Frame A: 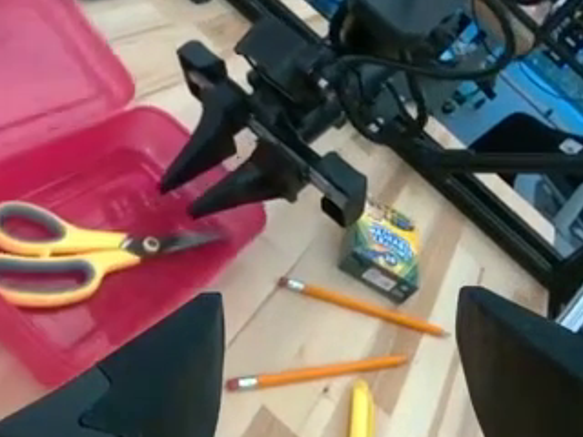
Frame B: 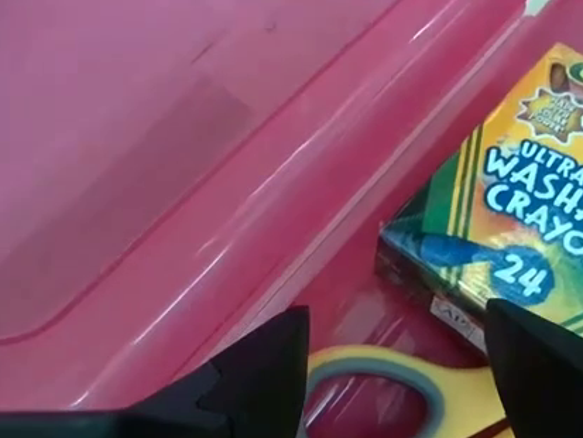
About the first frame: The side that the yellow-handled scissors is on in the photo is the left.
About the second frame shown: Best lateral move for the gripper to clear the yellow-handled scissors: left.
